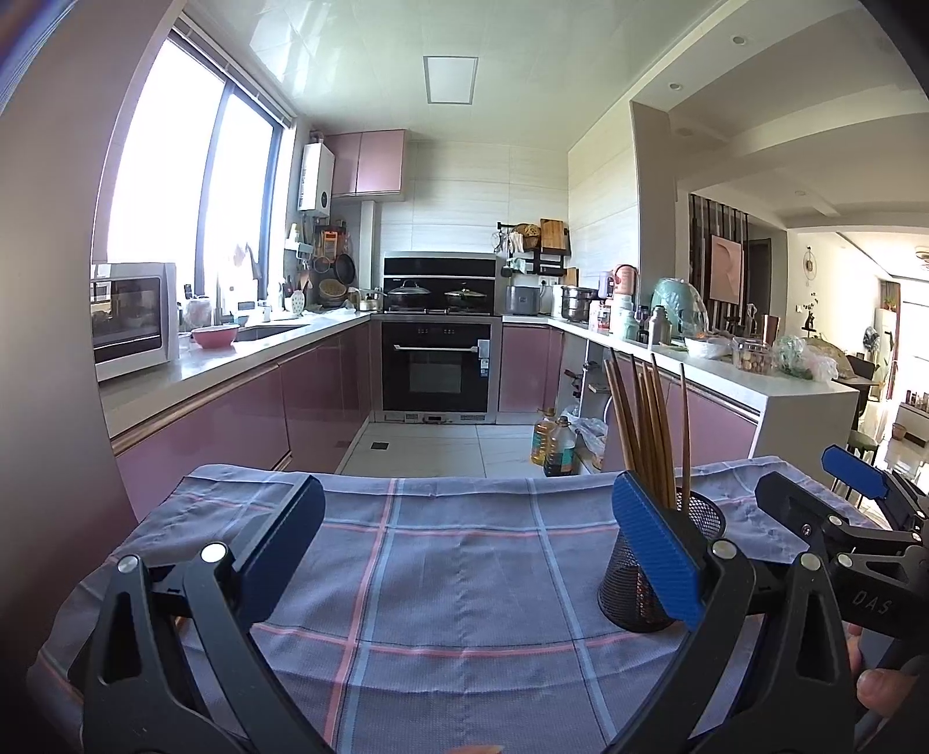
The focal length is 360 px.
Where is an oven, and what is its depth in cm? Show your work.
Pixel: (436, 373)
Opposite edges: (376, 367), (499, 369)
Span in pixels = √((499 − 376)² + (369 − 367)²) = 123 px
Real span ≈ 86.3 cm
Depth = focal length × real span ÷ span in pixels = 360 × 86.3 ÷ 123 = 252.6 cm
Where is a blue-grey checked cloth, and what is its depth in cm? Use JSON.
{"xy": [436, 619], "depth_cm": 23.4}
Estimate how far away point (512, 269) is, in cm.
283.8
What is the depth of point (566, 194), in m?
2.757
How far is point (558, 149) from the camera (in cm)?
261.2
